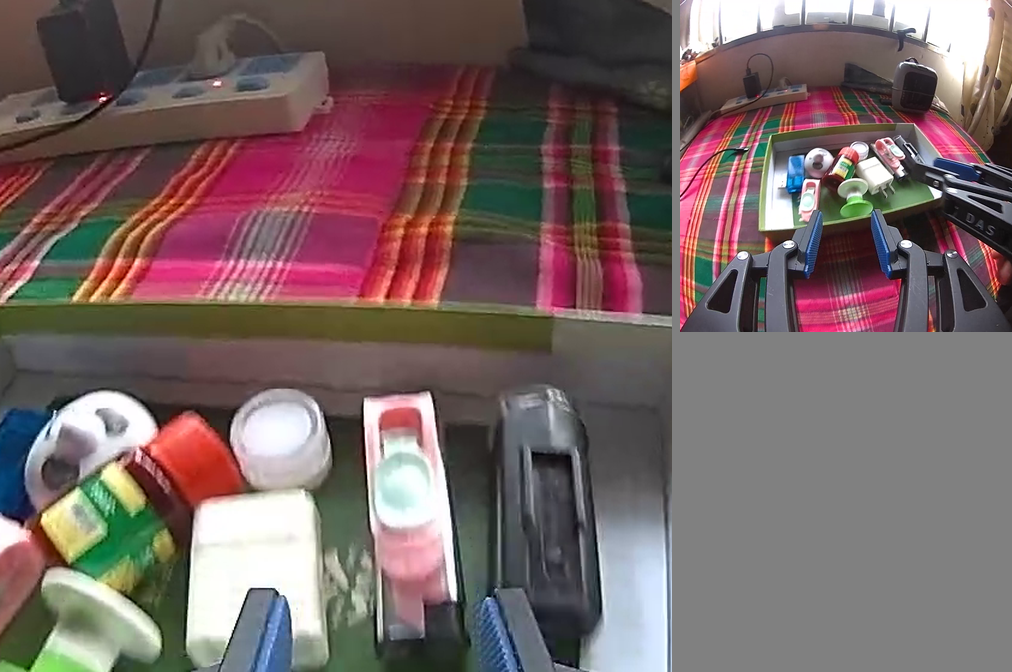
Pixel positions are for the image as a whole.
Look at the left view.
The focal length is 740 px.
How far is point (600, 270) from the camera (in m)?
0.275
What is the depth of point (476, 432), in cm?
22.4
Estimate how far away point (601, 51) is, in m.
0.395
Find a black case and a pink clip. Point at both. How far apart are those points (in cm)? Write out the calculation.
Black case: at (546, 516), depth ≈ 17.6 cm
Pink clip: at (411, 534), depth ≈ 16.6 cm
Offset across the image ≈ 3.4 cm
Depth offset = 17.6 - 16.6 = 1.0 cm
Straight-line distance = sqrt(offset across the image^2 + depth offset^2) = sqrt(3.4^2 + 1.0^2) = 3.5 cm
